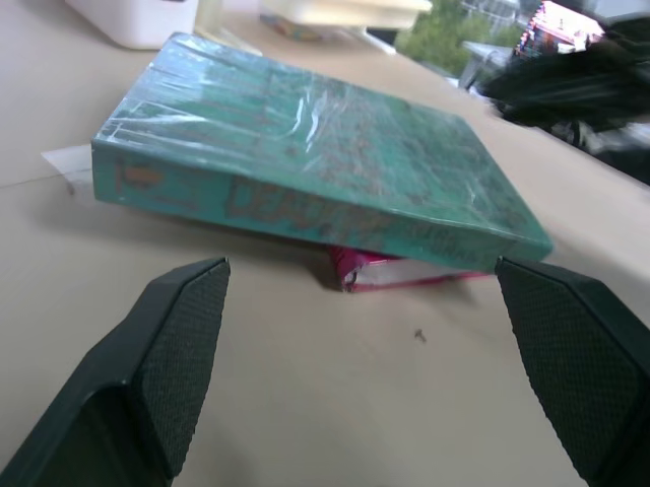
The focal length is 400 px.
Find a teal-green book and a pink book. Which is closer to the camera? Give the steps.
Teal-green book: pixel (226, 136), depth ≈ 19.5 cm
Pink book: pixel (362, 271), depth ≈ 22.2 cm
Depths: 19.5 < 22.2
Closer to the camera: teal-green book
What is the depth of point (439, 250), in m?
0.214
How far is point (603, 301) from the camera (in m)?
0.071
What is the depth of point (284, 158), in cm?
19.8
